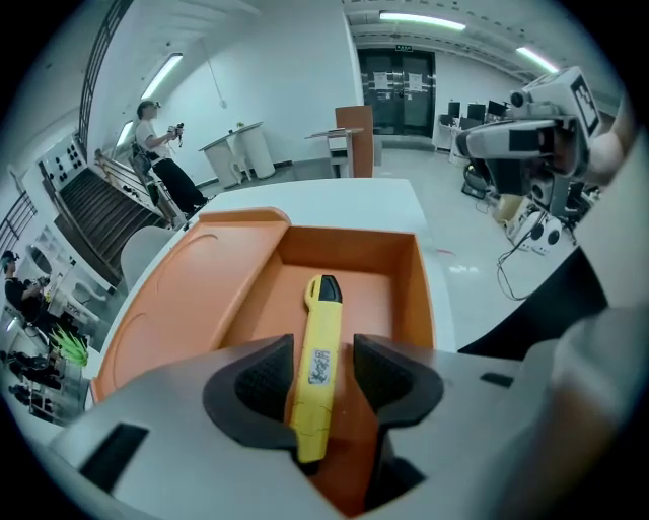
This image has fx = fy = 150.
**Question:** How far back from the lens is the knife at (323, 310) in mm?
**Answer:** 124 mm

**Question:** How far back from the lens is the surface at (236, 325) in mm?
**Answer:** 107 mm

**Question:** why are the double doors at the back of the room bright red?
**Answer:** they aren't, they're dark

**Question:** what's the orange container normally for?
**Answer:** storing or carrying things

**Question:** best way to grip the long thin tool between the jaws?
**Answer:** across its narrow width, mid-handle

**Question:** Please determine how far apart the surface at (259, 152) and the knife at (323, 310) are. (Unit: mm)
**Answer:** 2491 mm

